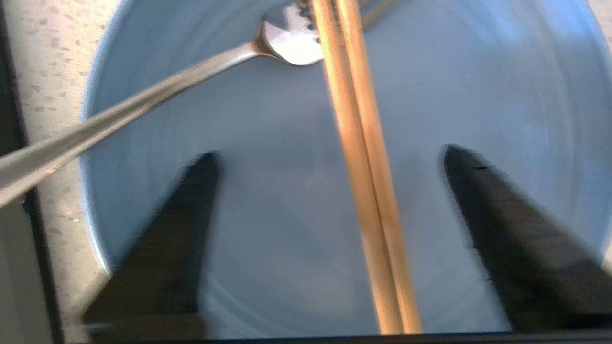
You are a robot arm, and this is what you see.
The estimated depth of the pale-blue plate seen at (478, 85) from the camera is 14 centimeters.
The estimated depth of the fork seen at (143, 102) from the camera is 11 centimeters.
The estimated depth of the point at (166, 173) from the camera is 12 centimeters.
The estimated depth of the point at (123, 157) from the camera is 11 centimeters.
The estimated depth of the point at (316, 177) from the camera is 13 centimeters.
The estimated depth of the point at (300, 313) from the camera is 13 centimeters.
